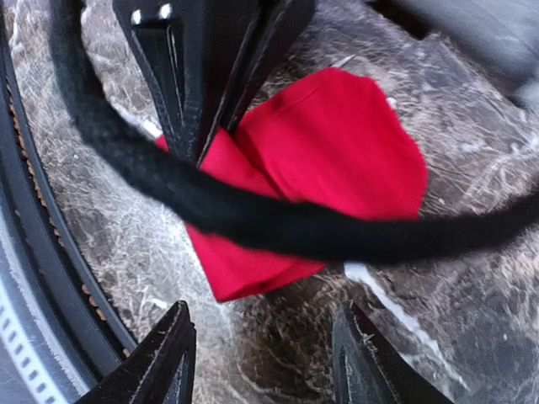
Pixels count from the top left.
**Question:** What's the spacing between the jaw tips and the bright red fabric sock at (326, 143)? (in mm)
**Answer:** Approximately 73 millimetres.

